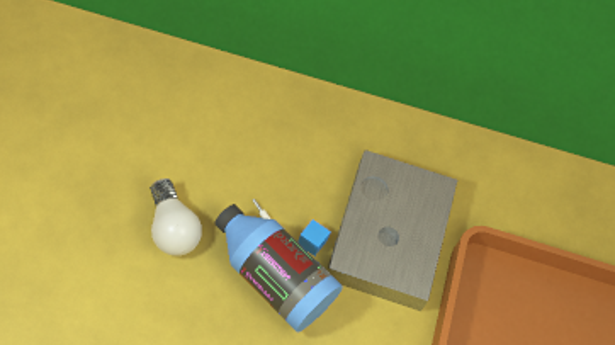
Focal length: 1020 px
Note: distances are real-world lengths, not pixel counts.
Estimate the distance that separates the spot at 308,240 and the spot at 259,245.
Approximately 77 millimetres
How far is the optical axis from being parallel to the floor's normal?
Approximately 31°
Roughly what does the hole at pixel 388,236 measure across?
Approximately 23 millimetres
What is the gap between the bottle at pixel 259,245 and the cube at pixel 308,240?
Approximately 17 millimetres
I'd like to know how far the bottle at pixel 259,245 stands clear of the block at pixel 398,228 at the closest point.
Approximately 9 millimetres
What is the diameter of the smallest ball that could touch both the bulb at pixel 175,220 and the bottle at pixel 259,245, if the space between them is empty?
Approximately 14 millimetres
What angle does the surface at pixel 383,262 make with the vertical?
Approximately 90°
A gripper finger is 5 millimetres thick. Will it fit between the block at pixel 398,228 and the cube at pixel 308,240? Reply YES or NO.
YES
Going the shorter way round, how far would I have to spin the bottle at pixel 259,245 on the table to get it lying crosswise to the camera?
Approximately 45°
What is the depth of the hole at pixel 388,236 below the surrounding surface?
Approximately 14 millimetres
